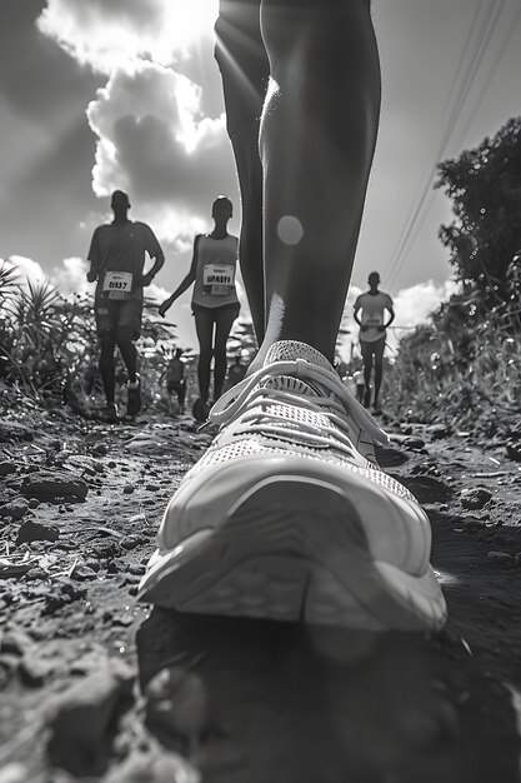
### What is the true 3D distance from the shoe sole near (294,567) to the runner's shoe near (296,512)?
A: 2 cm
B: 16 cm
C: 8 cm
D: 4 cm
A

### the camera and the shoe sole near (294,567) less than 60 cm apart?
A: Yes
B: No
A

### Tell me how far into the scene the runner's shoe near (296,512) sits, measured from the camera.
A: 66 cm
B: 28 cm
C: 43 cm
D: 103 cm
B

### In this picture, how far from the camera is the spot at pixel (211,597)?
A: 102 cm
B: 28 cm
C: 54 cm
B

